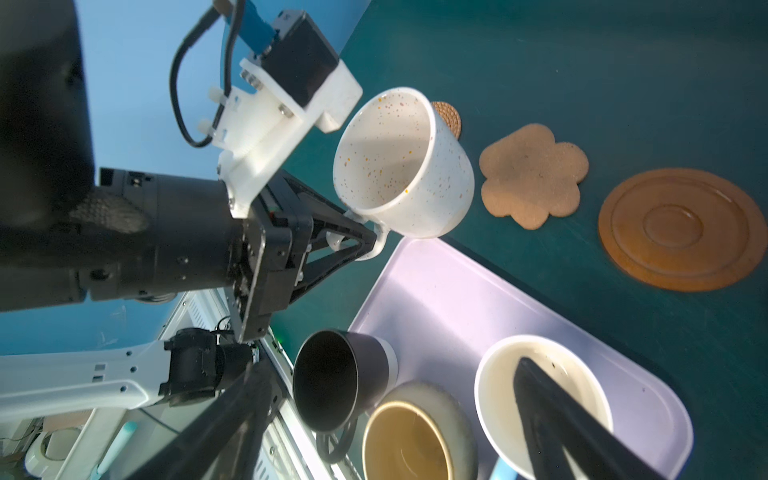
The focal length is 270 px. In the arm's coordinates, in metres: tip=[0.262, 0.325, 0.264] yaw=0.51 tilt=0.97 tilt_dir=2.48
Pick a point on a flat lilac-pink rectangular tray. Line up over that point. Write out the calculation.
Flat lilac-pink rectangular tray: at (436, 299)
Spot straight below the gripper: (494, 351)
Gap right in the image ≈ -0.061 m
Gap up in the image ≈ 0.056 m
Image right, in the arm's axes = (cos(yaw), sin(yaw)) = (cos(0.51), sin(0.51)) = (0.873, 0.488)
Image up, in the arm's axes = (-sin(yaw), cos(yaw)) = (-0.488, 0.873)
Move = gap right · image right + gap up · image up = -0.061 · (0.873, 0.488) + 0.056 · (-0.488, 0.873) = (-0.081, 0.019) m
Goal = tip + move = (0.262, 0.325) + (-0.081, 0.019) = (0.181, 0.344) m
Distance to move = √((-0.081)² + 0.019²) = 0.083 m
Lined up already (within 0.02 m)? 0.083 ≥ 0.02, so no
